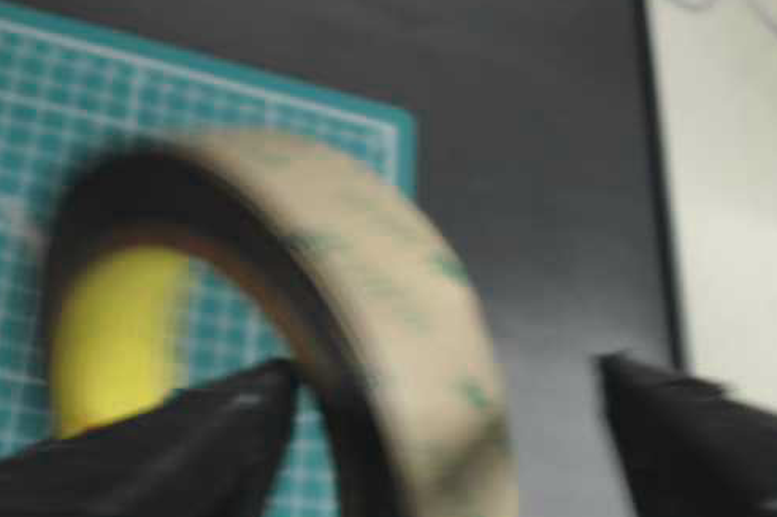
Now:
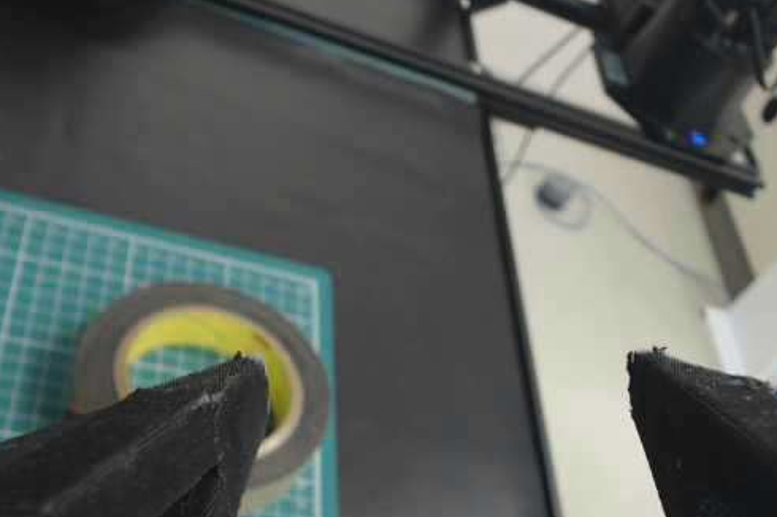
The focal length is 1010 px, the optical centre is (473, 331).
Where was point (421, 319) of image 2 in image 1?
[531, 180]
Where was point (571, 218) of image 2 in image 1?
out of view
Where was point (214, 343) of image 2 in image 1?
hidden
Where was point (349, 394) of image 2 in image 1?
hidden
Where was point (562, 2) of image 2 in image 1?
out of view
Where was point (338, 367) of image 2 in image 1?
hidden
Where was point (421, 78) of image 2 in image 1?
out of view
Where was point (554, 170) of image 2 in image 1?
out of view
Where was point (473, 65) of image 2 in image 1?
out of view
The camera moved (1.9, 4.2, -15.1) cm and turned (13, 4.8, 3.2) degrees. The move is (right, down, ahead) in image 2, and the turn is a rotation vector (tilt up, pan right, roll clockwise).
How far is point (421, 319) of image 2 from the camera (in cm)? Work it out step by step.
Match in image 1: (531, 180)
Lens distortion: small
Corrected for the turn = (531, 180) rotated by (-13, -4.8, -3.2) degrees = (444, 410)
Parallax in y = 410 − 319 = 91 px
Pixels from centre = 410 − 331 = 79 px
Depth = (focal length × move down − pixels from centre × move ahead) ÷ parallax = (1010 × 4.2 − 79 × (-15.1)) ÷ 91 = (4242 − (-1192.9)) ÷ 91 = 5434.9 ÷ 91 = 59.7 cm
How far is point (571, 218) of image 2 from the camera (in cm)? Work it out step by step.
Match in image 1: out of view, so can't triangulate
Depth ≈ 210.8 cm
